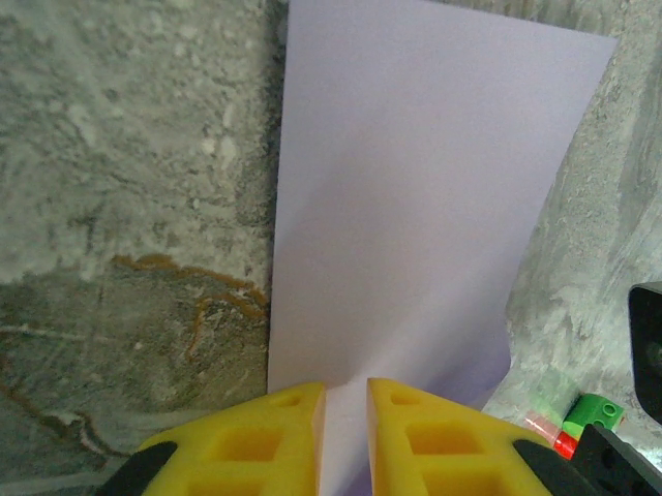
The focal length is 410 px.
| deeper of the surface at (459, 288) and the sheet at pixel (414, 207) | the surface at (459, 288) |
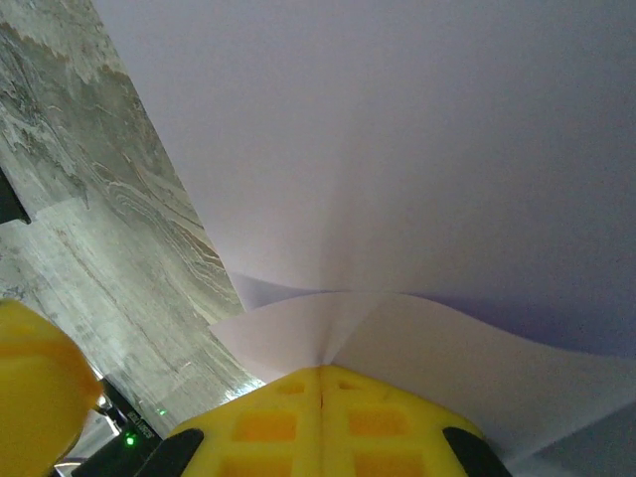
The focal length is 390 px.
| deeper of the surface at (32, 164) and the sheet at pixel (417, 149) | the surface at (32, 164) |
